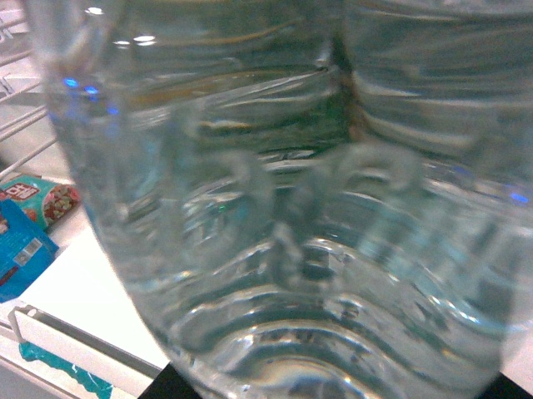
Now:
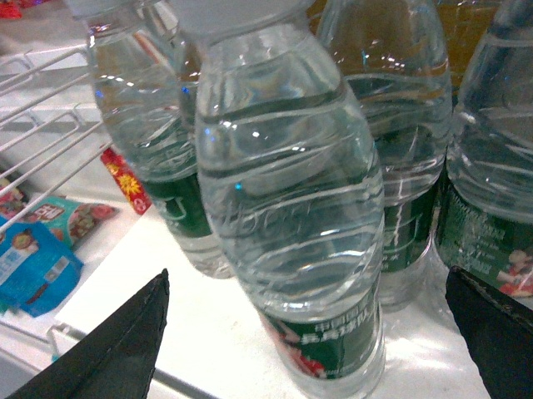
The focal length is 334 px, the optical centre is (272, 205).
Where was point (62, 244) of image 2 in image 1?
[36, 226]
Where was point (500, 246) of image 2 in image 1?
out of view
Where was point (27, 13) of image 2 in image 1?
out of view
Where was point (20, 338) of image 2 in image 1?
out of view
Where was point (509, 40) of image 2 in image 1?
out of view
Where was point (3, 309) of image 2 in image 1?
out of view
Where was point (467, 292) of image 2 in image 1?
on the gripper
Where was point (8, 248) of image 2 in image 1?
out of view
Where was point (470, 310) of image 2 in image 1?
on the gripper
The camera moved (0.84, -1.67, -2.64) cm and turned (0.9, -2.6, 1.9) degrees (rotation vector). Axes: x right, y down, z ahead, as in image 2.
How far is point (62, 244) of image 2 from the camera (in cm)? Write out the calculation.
In image 1: (36, 226)
Lens distortion: small
With the camera's turn undone = (36, 226) rotated by (-0.9, 2.6, -1.9) degrees = (59, 238)
Shift in y = 238 - 244 = -6 px, too small to triangulate
Depth: about 63.1 cm
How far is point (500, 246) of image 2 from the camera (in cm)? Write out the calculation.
In image 1: out of view, so can't triangulate
Depth: about 14.4 cm
